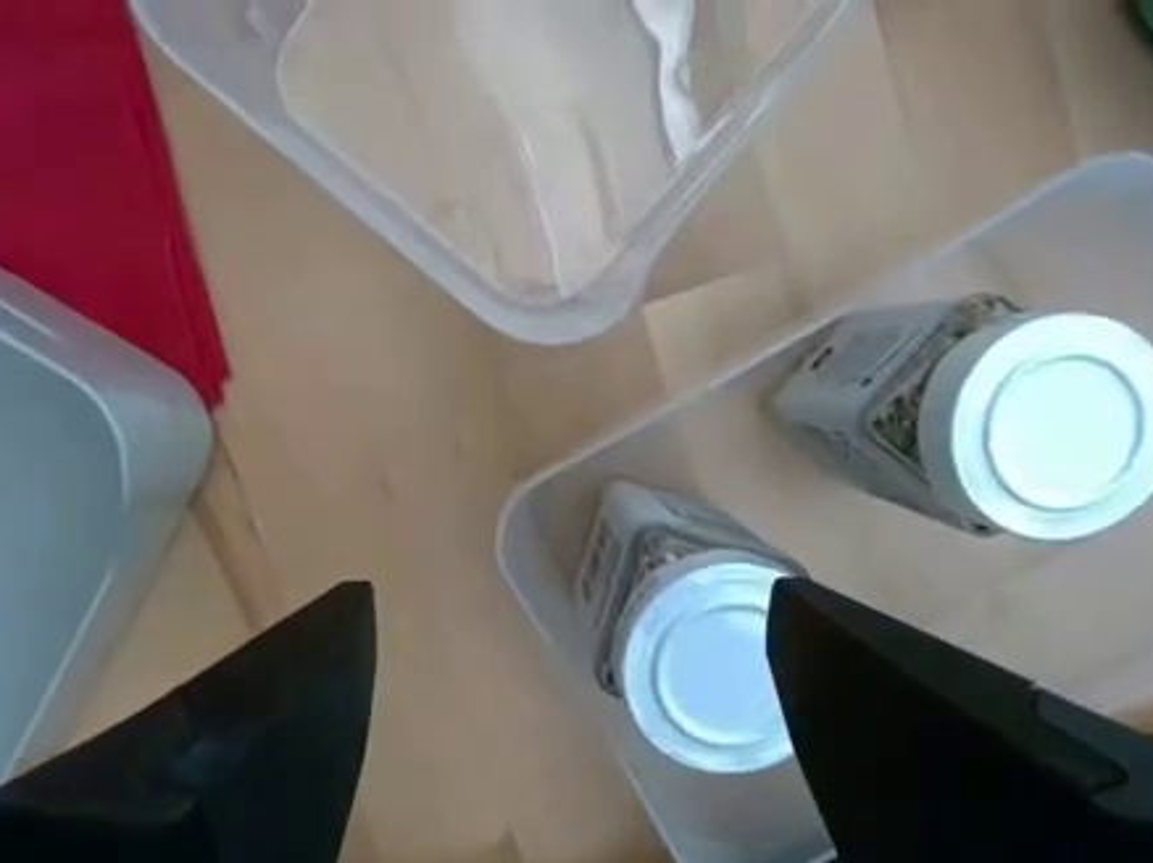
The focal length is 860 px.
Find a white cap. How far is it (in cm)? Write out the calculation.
Location: (1051, 417)
Endpoints: (1050, 314), (1050, 538)
Apparent size = 538 − 314 = 224 px
Real size ≈ 4.3 cm
Depth = focal length × real size / apparent size = 860 × 4.3 / 224 = 16.5 cm
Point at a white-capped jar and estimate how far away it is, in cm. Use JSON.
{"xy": [985, 409], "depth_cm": 16.2}
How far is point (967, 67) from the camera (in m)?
0.257
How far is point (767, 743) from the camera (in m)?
0.172
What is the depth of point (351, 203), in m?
0.266
